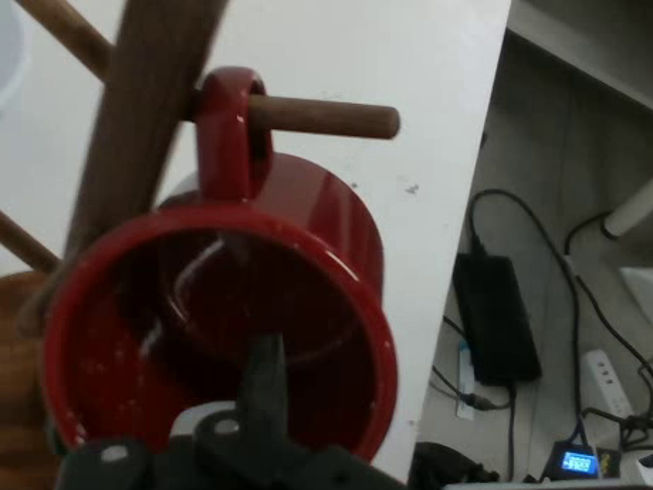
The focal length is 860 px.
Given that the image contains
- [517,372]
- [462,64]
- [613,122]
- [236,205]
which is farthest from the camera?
[613,122]

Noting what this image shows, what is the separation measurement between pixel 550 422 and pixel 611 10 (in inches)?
27.32

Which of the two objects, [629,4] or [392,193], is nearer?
[392,193]

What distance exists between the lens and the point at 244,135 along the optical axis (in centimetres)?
23.5

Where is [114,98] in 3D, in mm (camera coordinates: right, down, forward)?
(-59, -41, 239)

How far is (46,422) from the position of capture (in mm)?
432

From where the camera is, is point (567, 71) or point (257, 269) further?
point (567, 71)

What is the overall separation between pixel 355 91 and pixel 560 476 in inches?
17.83

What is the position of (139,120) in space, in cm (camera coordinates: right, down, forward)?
(-5.2, -3.5, 24.2)

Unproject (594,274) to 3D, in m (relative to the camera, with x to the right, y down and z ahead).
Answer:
(0.456, 0.051, 1.468)

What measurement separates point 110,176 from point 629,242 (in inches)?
55.80

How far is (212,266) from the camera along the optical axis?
0.308 meters

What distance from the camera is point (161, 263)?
0.993ft

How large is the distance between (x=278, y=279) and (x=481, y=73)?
0.459 metres

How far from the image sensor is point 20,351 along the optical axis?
1.453ft

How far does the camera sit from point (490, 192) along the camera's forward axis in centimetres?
147.0

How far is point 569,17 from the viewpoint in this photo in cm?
139.7

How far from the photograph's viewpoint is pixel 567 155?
1.586m

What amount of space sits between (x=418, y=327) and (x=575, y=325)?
2.957ft

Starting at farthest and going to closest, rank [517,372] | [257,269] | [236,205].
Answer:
[517,372] > [257,269] > [236,205]

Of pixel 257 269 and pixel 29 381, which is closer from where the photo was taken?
pixel 257 269

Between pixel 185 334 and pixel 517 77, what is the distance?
143.3cm

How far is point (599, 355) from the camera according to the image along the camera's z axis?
1.358m
